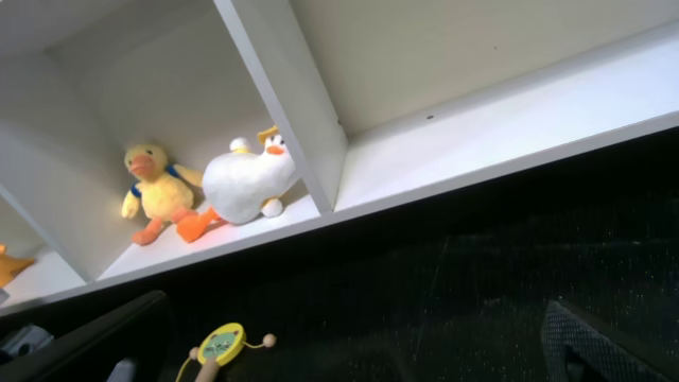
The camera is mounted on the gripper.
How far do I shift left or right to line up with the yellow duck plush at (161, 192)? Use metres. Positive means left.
0.234
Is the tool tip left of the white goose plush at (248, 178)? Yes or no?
No
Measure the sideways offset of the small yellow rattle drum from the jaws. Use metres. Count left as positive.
0.116
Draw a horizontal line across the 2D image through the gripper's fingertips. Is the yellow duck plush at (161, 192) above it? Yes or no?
Yes
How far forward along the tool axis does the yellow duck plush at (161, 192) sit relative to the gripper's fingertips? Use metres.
0.321
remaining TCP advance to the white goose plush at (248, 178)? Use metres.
0.239
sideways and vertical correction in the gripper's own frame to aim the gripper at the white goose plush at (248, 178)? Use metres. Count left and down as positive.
0.093, 0.073
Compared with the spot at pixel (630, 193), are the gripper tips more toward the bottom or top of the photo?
Bottom
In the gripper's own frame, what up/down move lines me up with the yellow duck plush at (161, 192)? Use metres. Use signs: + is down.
0.134
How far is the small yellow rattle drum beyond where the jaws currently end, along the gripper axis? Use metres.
0.157
